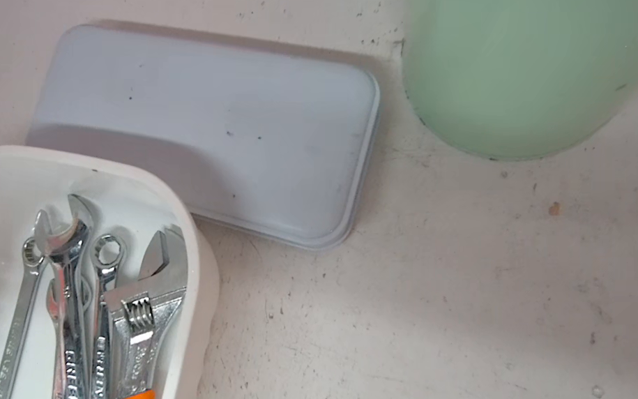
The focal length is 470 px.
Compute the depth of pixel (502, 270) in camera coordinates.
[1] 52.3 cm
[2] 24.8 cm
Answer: 2
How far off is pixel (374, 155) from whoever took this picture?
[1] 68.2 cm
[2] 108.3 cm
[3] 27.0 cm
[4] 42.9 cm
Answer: 3
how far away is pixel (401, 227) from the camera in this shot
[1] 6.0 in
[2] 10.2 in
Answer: 2
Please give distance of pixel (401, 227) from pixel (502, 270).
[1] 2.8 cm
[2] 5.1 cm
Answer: 2
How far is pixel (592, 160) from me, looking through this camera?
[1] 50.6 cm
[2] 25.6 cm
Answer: 2
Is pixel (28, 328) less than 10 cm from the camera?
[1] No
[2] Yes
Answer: 1
